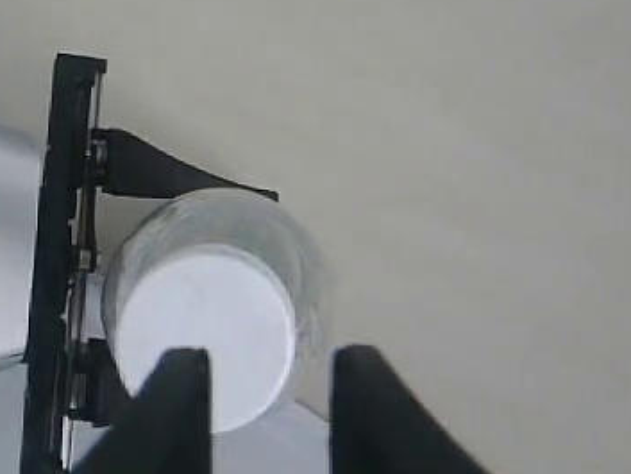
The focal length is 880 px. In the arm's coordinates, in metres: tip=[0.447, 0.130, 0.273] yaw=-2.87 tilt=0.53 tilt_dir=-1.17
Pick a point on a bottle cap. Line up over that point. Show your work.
Bottle cap: pixel (206, 328)
Spot straight below the gripper: (288, 387)
Offset right in the image ≈ -0.017 m
Offset up in the image ≈ 0.012 m
Image right, in the arm's axes = (cos(yaw), sin(yaw)) = (cos(-2.87), sin(-2.87)) = (-0.963, -0.268)
Image up, in the arm's axes = (-sin(yaw), cos(yaw)) = (0.268, -0.963)
Move = offset right · image right + offset up · image up = -0.017 · (-0.963, -0.268) + 0.012 · (0.268, -0.963) = (0.020, -0.007) m
New position = tip + move = (0.447, 0.130) + (0.020, -0.007) = (0.467, 0.123) m
Distance to move = √(0.020² + (-0.007)²) = 0.021 m
Lined up already (within 0.02 m)? 0.021 ≥ 0.02, so no
